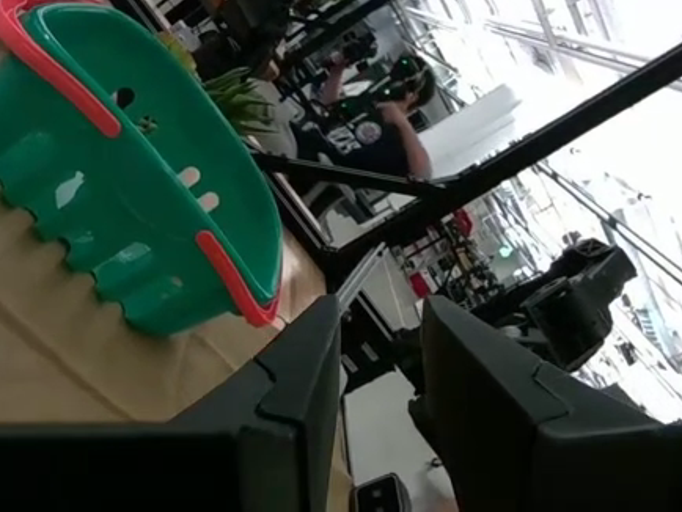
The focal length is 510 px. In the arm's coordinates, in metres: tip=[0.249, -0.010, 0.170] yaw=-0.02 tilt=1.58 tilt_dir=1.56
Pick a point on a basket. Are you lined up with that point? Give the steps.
Basket: at (96, 129)
Where the gripper would land if it went straight down: below the picture
Offset right in the picture ≈ -0.090 m
Offset up in the picture ≈ 0.164 m
Picture right, in the arm's axes = (cos(yaw), sin(yaw)) = (cos(-0.02), sin(-0.02)) = (1.000, -0.020)
Picture up, in the arm's axes = (-sin(yaw), cos(yaw)) = (0.020, 1.000)
Move = offset right · picture right + offset up · picture up = -0.090 · (1.000, -0.020) + 0.164 · (0.020, 1.000) = (-0.087, 0.166) m
Target = tip + move = (0.249, -0.010) + (-0.087, 0.166) = (0.162, 0.156) m
Distance to move = √((-0.087)² + 0.166²) = 0.187 m
Lined up (within 0.02 m)? 0.187 ≥ 0.02, so no
